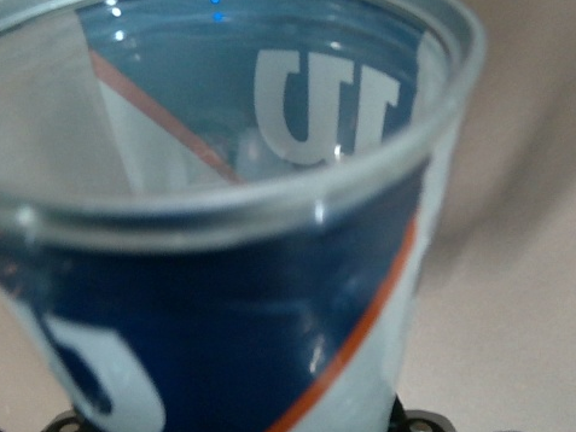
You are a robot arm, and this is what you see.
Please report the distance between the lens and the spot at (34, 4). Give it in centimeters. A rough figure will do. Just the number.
11
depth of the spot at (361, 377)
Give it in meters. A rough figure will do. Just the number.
0.14
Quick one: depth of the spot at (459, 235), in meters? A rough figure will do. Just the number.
0.14
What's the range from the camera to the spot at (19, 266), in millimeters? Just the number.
133
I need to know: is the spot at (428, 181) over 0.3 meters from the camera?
No.
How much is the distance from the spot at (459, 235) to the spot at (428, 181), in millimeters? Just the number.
18
